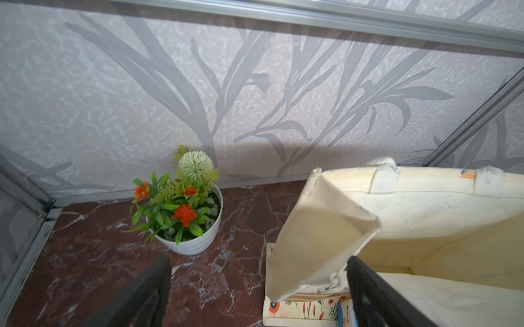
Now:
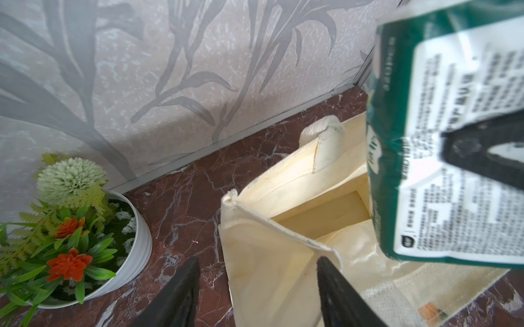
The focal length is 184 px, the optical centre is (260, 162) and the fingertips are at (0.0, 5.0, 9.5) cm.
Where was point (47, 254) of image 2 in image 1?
[178, 201]
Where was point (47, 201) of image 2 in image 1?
[183, 171]
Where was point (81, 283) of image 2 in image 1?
[181, 231]
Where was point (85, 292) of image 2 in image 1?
[181, 238]
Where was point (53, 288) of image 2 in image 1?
[173, 223]
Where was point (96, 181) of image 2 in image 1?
[209, 170]
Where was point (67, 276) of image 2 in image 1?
[182, 220]
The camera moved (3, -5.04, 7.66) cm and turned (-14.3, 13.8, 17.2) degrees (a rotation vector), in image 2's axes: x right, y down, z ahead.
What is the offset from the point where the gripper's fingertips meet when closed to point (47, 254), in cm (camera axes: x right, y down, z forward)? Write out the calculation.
Match in image 1: (178, 201)
Lens distortion: small
Without the rotation = (178, 201) rotated by (14.3, -13.8, -17.2) degrees = (133, 189)
Disparity in x = 133 - 47 = 86 px
Pixels from centre = 133 - 260 = -127 px
Depth = (focal length * move right - pixels from centre * move ahead) / disparity = (184 * 3 - (-127) * 7.66) / 86 = (552 - (-972.82)) / 86 = 1524.82 / 86 = 17.7 cm
Right of the camera ~ -20.7 cm
Down from the camera ~ 8.3 cm
From the fingertips = (right, down, depth) - fingertips = (-20.7, 8.3, 17.7) - (0.0, 5.0, 9.5) = (-20.7, 3.3, 8.2) cm
Between the fingers? no
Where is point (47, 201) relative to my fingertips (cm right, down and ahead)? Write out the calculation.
Match in image 1: (183, 171)
Lens distortion: small
Without the rotation = (183, 171) rotated by (14.3, -13.8, -17.2) degrees = (124, 156)
Disparity in x = 124 - 47 = 77 px
Pixels from centre = 124 - 260 = -136 px
Depth = (focal length * move right - pixels from centre * move ahead) / disparity = (184 * 3 - (-136) * 7.66) / 77 = (552 - (-1041.76)) / 77 = 1593.76 / 77 = 20.7 cm
Right of the camera ~ -24.1 cm
Down from the camera ~ 4.1 cm
From the fingertips = (right, down, depth) - fingertips = (-24.1, 4.1, 20.7) - (0.0, 5.0, 9.5) = (-24.1, -0.9, 11.2) cm
Between the fingers? no
